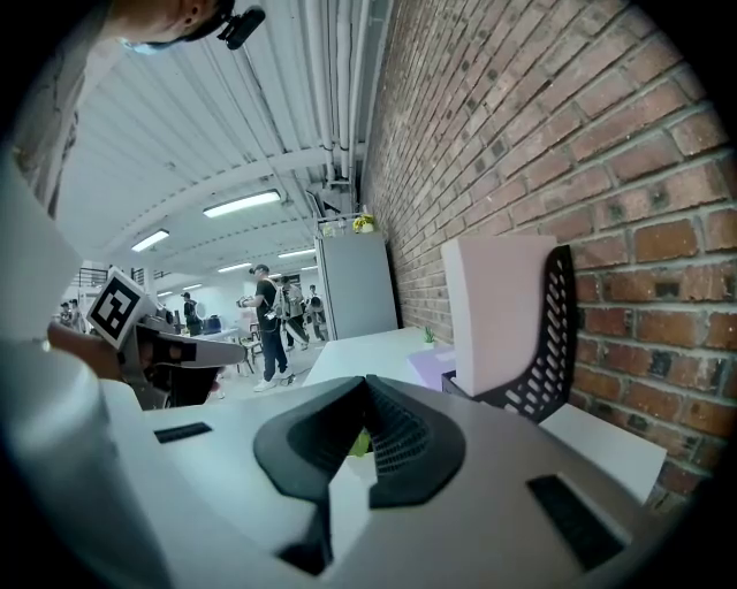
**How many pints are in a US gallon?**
There are eight pints in a US gallon.

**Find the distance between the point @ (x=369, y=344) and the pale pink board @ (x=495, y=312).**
0.81m

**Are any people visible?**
Yes, several people are visible in the room.

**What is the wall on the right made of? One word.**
Brick

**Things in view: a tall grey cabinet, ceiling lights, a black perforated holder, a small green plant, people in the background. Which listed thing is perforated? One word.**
Holder

